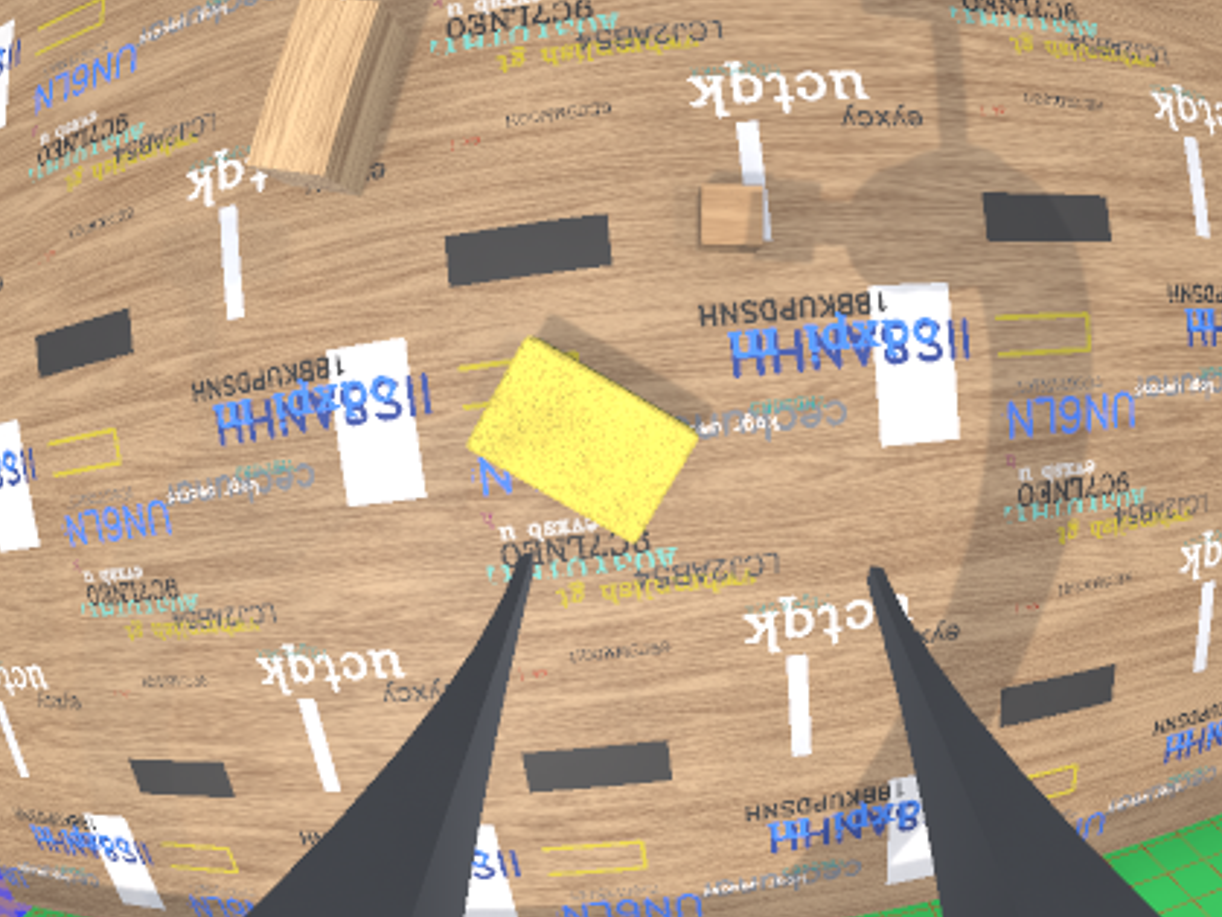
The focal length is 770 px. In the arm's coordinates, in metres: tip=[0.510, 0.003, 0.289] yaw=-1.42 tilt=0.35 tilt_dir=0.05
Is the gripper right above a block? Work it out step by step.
Block: at (330, 94)
Spot straight below the gripper: (669, 453)
Gap right in the picture ≈ -0.187 m
Gap up in the picture ≈ 0.190 m
Picture right, in the arm's axes = (cos(yaw), sin(yaw)) = (cos(-1.42), sin(-1.42)) = (0.150, -0.989)
Picture up, in the arm's axes = (-sin(yaw), cos(yaw)) = (0.989, 0.150)
Move = gap right × picture right + gap up × picture up = -0.187 × (0.150, -0.989) + 0.190 × (0.989, 0.150) = (0.160, 0.213) m
Goal = tip + move = (0.510, 0.003) + (0.160, 0.213) = (0.670, 0.216) m
Distance to move = √(0.160² + 0.213²) = 0.266 m
Lined up (within 0.02 m)? 0.266 ≥ 0.02, so no
